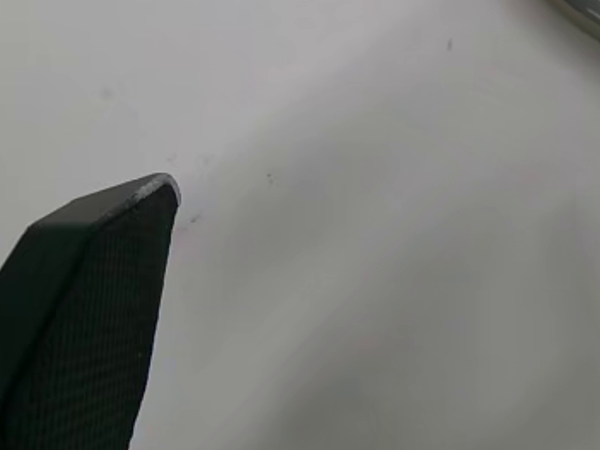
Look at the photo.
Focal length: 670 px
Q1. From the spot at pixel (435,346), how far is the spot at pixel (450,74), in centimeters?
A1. 6.1 centimeters

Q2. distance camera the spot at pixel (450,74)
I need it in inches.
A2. 5.9 inches

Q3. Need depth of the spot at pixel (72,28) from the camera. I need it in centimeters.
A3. 17.2 centimeters

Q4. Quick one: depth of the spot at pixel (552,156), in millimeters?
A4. 142 millimeters

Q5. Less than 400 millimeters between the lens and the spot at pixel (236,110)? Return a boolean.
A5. True

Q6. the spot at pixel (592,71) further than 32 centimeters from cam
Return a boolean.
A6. False

